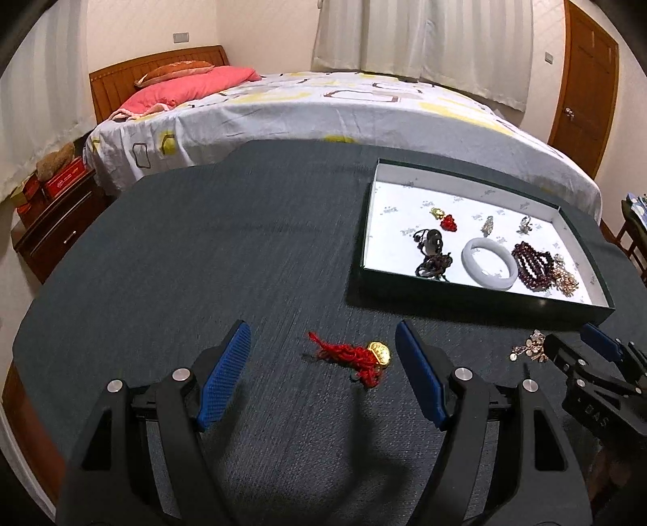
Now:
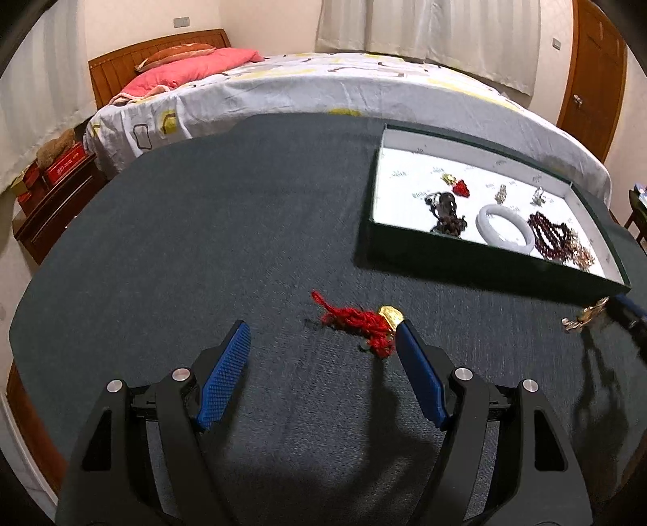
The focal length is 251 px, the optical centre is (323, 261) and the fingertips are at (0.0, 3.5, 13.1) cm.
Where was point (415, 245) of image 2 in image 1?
[401, 286]
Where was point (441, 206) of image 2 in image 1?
[429, 244]
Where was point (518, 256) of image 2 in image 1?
[499, 292]
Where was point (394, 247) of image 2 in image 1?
[382, 287]
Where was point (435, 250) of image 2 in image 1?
[420, 289]
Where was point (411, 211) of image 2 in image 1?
[400, 249]
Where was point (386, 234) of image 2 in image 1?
[375, 278]
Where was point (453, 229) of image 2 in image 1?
[438, 267]
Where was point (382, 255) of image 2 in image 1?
[372, 293]
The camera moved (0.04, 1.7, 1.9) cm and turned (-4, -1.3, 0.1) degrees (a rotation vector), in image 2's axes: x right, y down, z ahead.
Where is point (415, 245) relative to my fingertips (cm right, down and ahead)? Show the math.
In image 1: (401, 286)
Lens distortion: too large to triangulate
Depth: about 16.2 cm
Right of the camera: about 6.2 cm
Down from the camera: about -1.1 cm
From the fingertips = (right, down, depth) - fingertips = (6.2, -1.1, 16.2) - (0.0, 3.5, 13.1) = (6.2, -4.6, 3.1) cm
Between the fingers? no
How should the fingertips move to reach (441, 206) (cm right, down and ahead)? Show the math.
In image 1: (429, 244)
Lens distortion: too large to triangulate
Depth: about 21.1 cm
Right of the camera: about 11.0 cm
Down from the camera: about -5.1 cm
From the fingertips = (right, down, depth) - fingertips = (11.0, -5.1, 21.1) - (0.0, 3.5, 13.1) = (11.0, -8.6, 8.0) cm
Between the fingers? no
